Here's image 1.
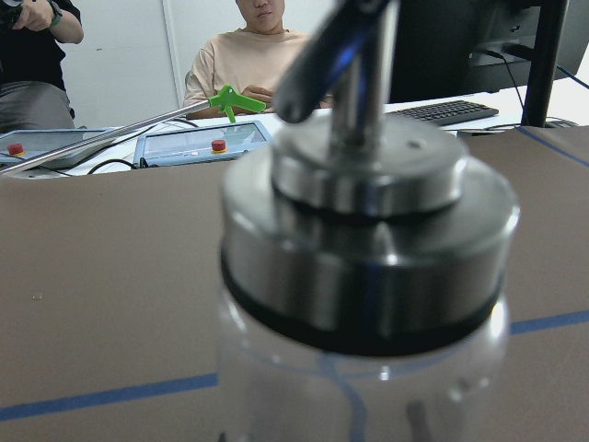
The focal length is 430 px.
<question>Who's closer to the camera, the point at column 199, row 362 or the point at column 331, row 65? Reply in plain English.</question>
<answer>The point at column 331, row 65, by the look of it.</answer>
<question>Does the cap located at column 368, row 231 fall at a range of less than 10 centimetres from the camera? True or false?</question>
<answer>false</answer>
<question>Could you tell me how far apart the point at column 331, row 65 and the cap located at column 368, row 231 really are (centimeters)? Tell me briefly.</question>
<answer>Roughly 11 centimetres in a straight line.</answer>
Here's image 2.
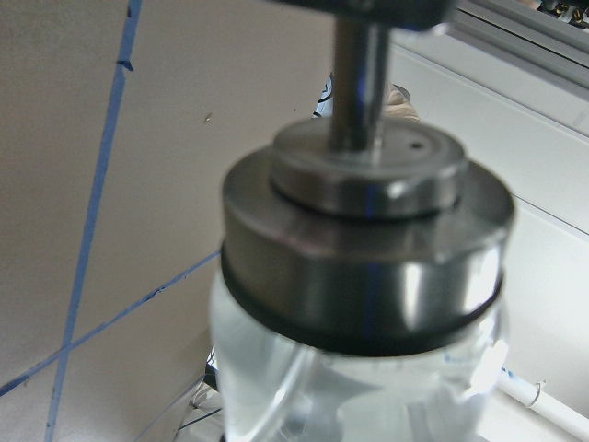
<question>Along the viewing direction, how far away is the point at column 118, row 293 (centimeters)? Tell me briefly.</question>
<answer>Roughly 41 centimetres.</answer>
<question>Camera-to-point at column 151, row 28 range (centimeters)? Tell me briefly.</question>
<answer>I'd estimate 27 centimetres.</answer>
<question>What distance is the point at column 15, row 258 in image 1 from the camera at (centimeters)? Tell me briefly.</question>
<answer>Depth: 40 centimetres.</answer>
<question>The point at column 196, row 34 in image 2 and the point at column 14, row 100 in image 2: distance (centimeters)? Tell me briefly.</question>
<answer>They're about 14 centimetres apart.</answer>
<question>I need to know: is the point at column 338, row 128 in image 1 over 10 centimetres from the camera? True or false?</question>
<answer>true</answer>
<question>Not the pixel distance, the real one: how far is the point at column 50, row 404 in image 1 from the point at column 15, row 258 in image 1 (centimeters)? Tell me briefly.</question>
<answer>Looks like 20 centimetres.</answer>
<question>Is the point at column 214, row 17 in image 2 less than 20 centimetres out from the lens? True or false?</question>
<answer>false</answer>
